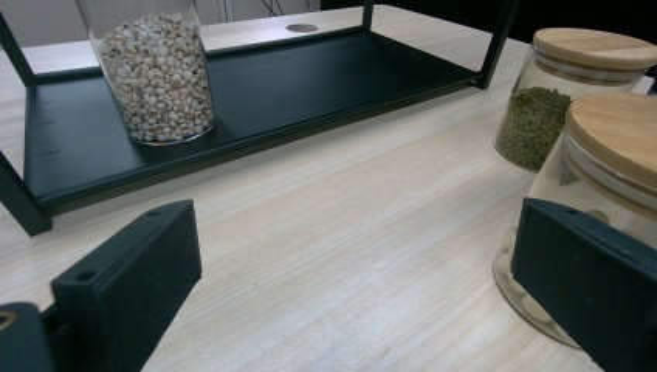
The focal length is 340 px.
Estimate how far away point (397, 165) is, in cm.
24.1
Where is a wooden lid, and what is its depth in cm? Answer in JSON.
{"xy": [600, 50], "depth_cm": 19.2}
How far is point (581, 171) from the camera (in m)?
0.113
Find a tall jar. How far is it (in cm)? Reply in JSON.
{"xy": [144, 36], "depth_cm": 18.7}
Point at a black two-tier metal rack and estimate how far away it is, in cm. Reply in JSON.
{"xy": [327, 78], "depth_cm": 32.9}
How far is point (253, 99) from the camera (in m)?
0.286
